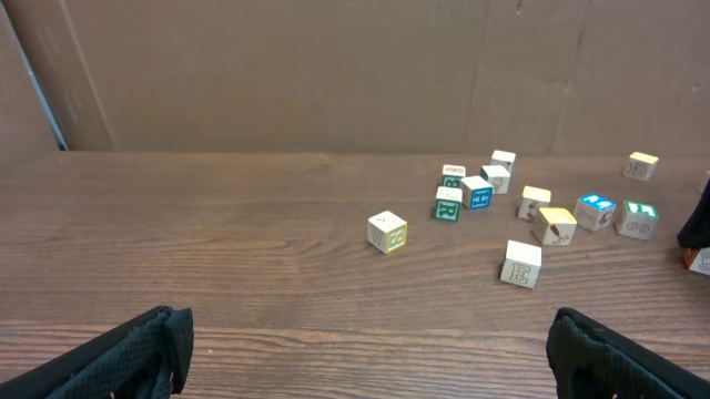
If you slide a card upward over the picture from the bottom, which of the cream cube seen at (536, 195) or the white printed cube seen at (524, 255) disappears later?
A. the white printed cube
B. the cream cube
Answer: B
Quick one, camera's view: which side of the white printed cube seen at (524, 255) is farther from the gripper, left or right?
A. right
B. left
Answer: A
